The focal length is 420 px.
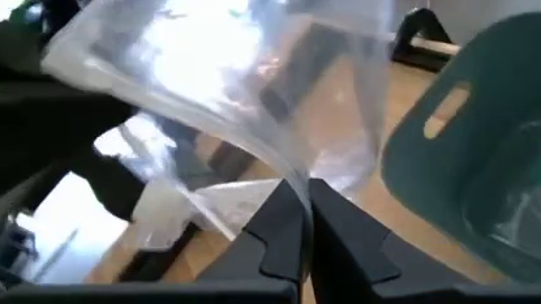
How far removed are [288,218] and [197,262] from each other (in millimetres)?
578

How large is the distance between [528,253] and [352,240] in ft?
1.096

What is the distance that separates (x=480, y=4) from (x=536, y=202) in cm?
145.6

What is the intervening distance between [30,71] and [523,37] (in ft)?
1.156

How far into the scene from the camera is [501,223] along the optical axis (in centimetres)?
37.0

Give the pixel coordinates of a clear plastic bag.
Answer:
[247,30]

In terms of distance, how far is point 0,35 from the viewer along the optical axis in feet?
0.602

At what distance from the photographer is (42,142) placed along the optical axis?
0.157 m

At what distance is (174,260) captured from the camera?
66.7 centimetres

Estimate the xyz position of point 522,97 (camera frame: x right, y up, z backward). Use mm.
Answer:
(227, 50, -377)

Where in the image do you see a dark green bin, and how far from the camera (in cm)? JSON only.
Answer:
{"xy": [454, 168], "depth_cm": 38.9}

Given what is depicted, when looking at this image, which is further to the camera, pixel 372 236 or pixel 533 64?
pixel 533 64

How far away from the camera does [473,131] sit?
0.383 meters

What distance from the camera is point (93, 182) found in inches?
21.94

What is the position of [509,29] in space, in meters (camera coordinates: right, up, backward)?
(0.194, 0.100, -0.335)

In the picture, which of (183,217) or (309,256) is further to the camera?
(183,217)

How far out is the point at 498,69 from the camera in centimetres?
36.0

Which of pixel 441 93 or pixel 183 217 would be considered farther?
pixel 183 217

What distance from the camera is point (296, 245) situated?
70 millimetres
